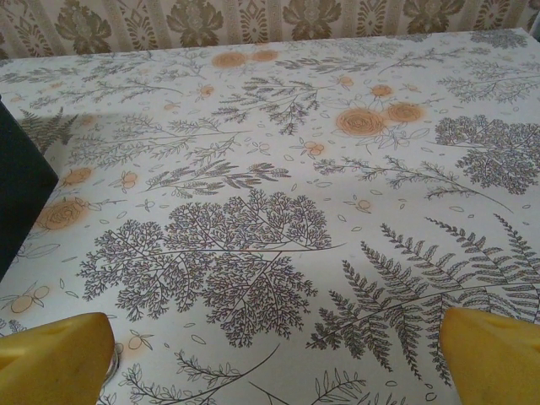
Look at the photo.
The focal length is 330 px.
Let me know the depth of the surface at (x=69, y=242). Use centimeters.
About 21.6 cm.
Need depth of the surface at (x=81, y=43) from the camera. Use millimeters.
About 419 mm.
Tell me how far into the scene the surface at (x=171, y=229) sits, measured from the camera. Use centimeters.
About 21.8 cm.
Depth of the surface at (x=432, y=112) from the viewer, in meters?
About 0.285 m.
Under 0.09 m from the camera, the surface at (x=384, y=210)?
No.
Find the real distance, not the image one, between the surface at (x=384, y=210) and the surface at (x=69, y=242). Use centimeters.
About 20.9 cm.
